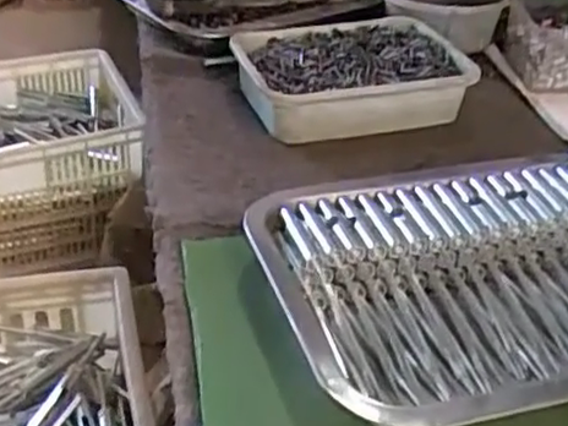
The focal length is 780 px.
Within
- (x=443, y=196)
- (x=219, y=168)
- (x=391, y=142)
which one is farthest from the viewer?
(x=391, y=142)

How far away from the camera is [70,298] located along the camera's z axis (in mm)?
852

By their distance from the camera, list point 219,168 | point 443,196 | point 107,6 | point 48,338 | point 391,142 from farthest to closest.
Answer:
point 107,6 → point 48,338 → point 391,142 → point 219,168 → point 443,196

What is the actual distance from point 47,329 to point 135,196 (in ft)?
1.29

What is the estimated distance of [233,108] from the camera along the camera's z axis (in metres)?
0.62

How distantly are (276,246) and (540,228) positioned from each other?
0.531 ft

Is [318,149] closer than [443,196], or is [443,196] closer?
[443,196]

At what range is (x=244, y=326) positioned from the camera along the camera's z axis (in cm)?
42.0

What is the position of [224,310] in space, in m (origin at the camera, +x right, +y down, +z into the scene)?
(-0.033, 0.054, 0.430)

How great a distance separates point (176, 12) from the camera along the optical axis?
0.69 metres

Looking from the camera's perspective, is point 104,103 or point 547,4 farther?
point 104,103

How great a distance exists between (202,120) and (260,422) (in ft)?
0.97

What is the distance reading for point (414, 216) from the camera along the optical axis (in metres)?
0.46

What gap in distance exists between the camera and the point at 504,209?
47.7 centimetres

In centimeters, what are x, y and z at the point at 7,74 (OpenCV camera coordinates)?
(-47.2, -23.8, 131.1)

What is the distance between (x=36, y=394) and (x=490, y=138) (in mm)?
521

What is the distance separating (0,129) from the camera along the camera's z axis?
1.28 meters

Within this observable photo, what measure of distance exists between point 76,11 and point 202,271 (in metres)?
1.43

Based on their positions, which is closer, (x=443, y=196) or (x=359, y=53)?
(x=443, y=196)

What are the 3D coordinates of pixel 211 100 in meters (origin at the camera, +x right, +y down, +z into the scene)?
(-0.059, -0.090, 0.628)

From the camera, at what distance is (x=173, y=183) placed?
0.55 metres

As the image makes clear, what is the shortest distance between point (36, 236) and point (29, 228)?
1.9 centimetres

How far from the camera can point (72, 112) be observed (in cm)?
132.0
